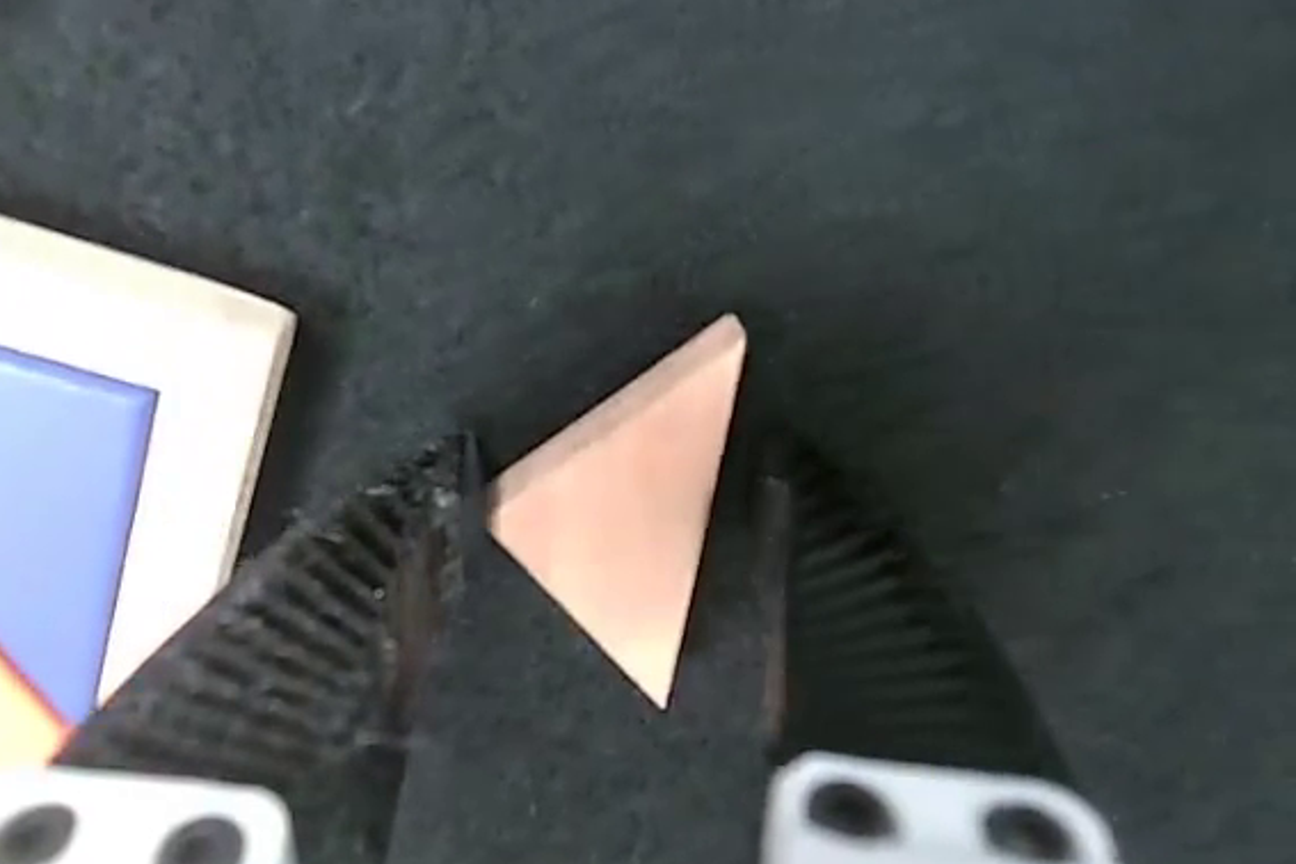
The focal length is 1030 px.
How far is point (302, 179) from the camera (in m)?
0.108
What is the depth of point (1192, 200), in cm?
10.4
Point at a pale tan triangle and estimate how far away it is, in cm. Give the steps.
Location: (622, 526)
Edges: (506, 469), (709, 514)
Size in pixels = √((709 - 506)² + (514 - 469)²) = 208 px
Actual size ≈ 2.4 cm
Depth = focal length · actual size / size in pixels = 1030 · 2.4 / 208 = 11.9 cm
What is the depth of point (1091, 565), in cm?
12.0
